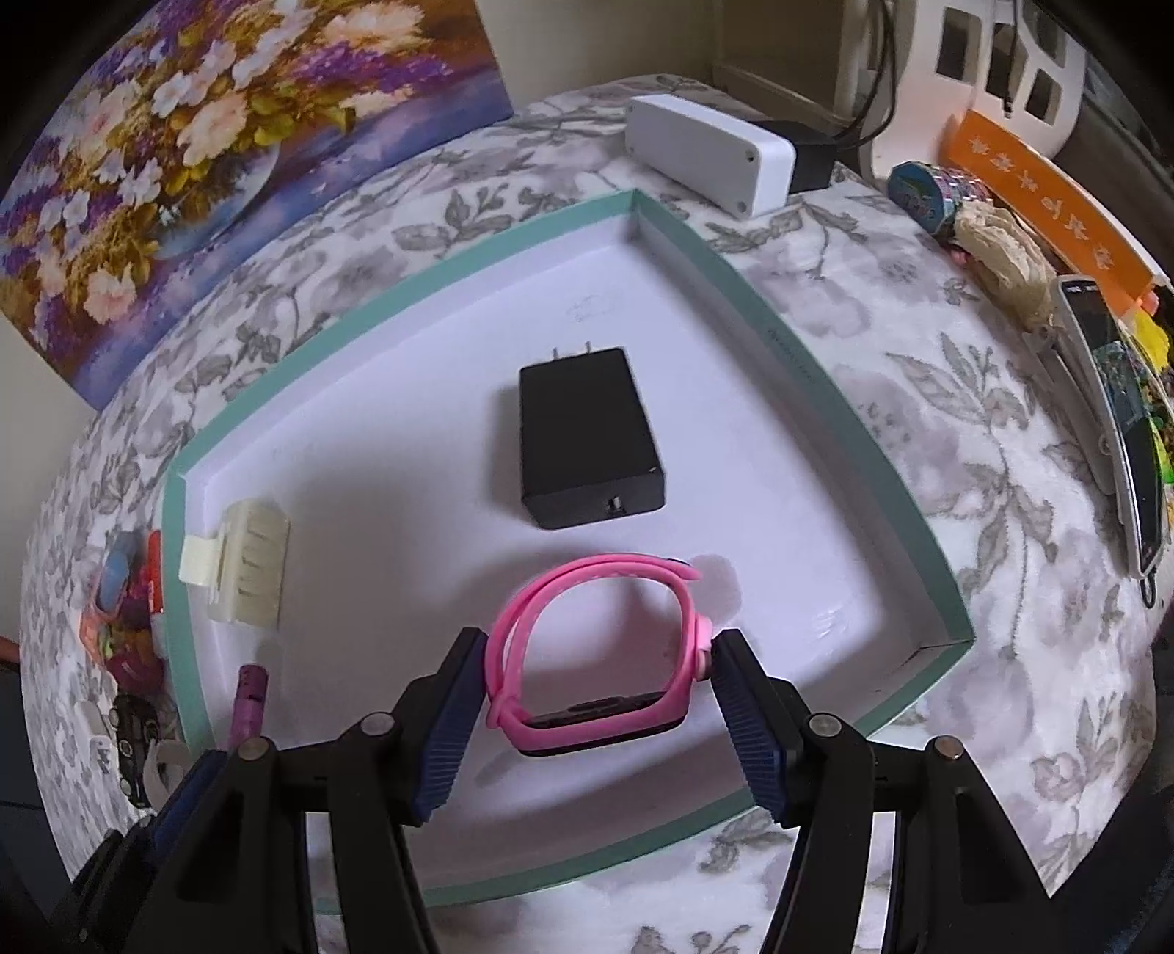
**If objects in the photo were listed from top to bottom, which of the black charger or the pink watch would come earlier?**
The black charger.

**If pixel rows were numbered from the bottom of the photo upward, which of the black charger or the pink watch would sit on a lower-numbered row?**
The pink watch.

